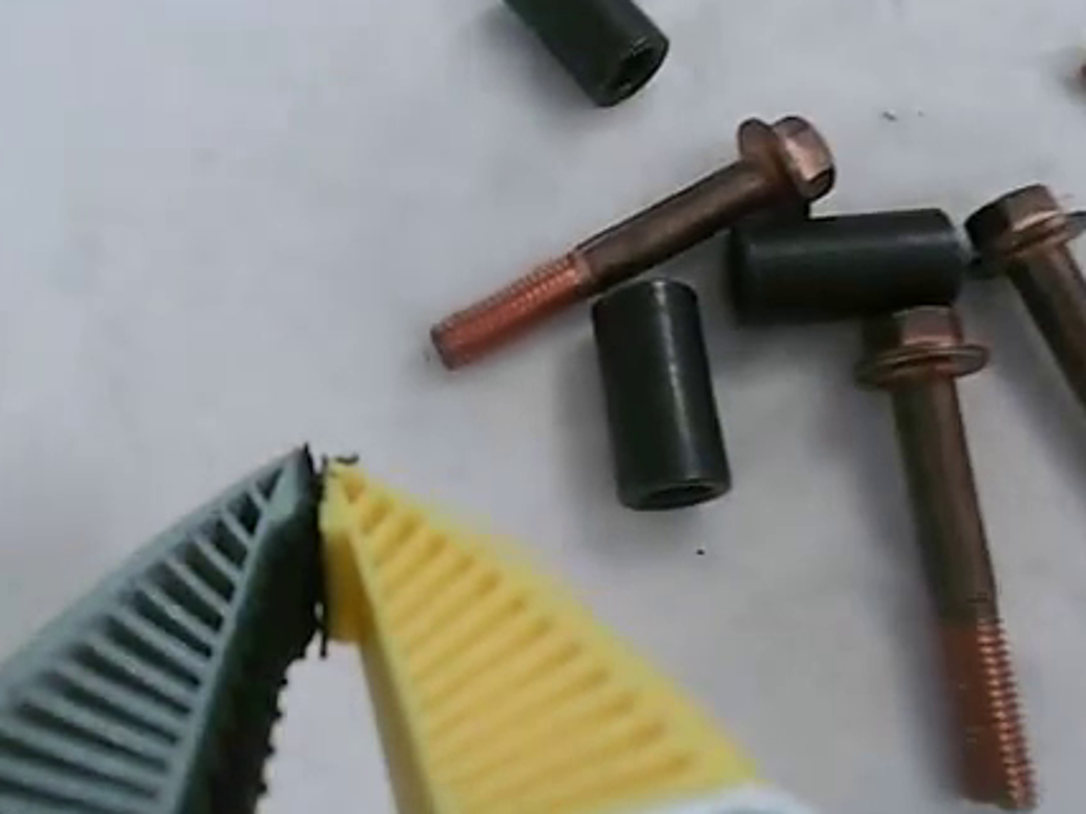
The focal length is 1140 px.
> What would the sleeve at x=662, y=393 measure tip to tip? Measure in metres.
0.04 metres
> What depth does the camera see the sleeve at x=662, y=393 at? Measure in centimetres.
18 centimetres
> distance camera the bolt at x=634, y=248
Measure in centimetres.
20 centimetres
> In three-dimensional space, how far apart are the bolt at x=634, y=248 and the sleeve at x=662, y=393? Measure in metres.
0.03 metres
